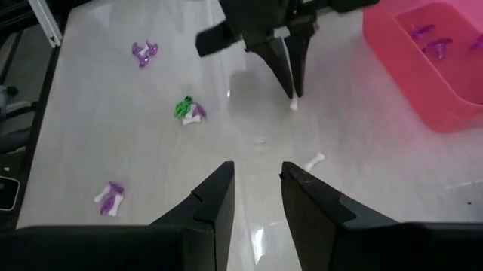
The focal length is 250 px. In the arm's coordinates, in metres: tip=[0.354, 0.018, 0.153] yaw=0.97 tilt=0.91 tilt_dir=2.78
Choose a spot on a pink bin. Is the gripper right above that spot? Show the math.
Pink bin: pixel (440, 83)
Where the gripper would land: (296, 226)
Error right in the picture: about 0.132 m
Error up in the picture: about 0.095 m
Picture right, in the arm's axes = (cos(yaw), sin(yaw)) = (cos(0.97), sin(0.97)) = (0.565, 0.825)
Picture up, in the arm's axes = (-sin(yaw), cos(yaw)) = (-0.825, 0.565)
Move = error right * picture right + error up * picture up = 0.132 * (0.565, 0.825) + 0.095 * (-0.825, 0.565) = (-0.004, 0.163) m
Target = tip + move = (0.354, 0.018) + (-0.004, 0.163) = (0.350, 0.181) m
Distance to move = sqrt((-0.004)^2 + 0.163^2) = 0.163 m
Lined up (within 0.02 m)? 0.163 >= 0.02, so no
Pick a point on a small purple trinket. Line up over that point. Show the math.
Small purple trinket: pixel (436, 45)
Where the gripper would land: (296, 226)
Error right in the picture: about 0.177 m
Error up in the picture: about 0.184 m
Picture right, in the arm's axes = (cos(yaw), sin(yaw)) = (cos(0.97), sin(0.97)) = (0.565, 0.825)
Picture up, in the arm's axes = (-sin(yaw), cos(yaw)) = (-0.825, 0.565)
Move = error right * picture right + error up * picture up = 0.177 * (0.565, 0.825) + 0.184 * (-0.825, 0.565) = (-0.052, 0.250) m
Target = tip + move = (0.354, 0.018) + (-0.052, 0.250) = (0.302, 0.268) m
Distance to move = sqrt((-0.052)^2 + 0.250^2) = 0.255 m
Lined up before moving (within 0.02 m)? 0.255 >= 0.02, so no
